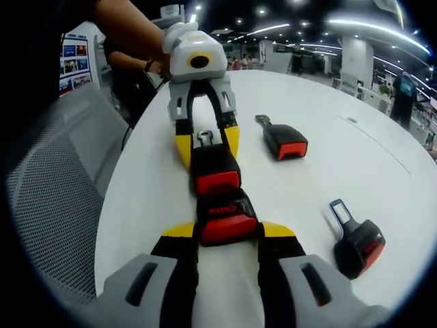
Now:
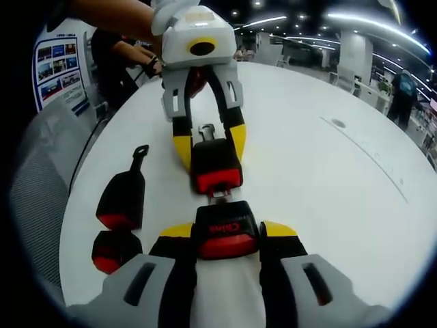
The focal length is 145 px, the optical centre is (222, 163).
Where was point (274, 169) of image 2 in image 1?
[319, 148]
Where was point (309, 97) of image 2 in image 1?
[323, 101]
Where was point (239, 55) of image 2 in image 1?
[244, 63]
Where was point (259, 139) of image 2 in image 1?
[301, 130]
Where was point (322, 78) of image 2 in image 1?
[326, 84]
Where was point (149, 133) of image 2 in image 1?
[201, 124]
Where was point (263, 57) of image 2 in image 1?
[272, 65]
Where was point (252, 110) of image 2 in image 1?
[285, 110]
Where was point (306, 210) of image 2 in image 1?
[346, 171]
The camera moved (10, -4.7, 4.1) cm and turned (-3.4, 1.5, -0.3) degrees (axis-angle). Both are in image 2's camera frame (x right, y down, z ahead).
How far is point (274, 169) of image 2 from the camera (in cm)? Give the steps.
In image 1: (319, 148)
Lens distortion: too large to triangulate
Estimated depth ~ 17.9 cm
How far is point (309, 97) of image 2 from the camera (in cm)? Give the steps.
In image 1: (323, 101)
Lens distortion: too large to triangulate
Estimated depth ~ 39.3 cm
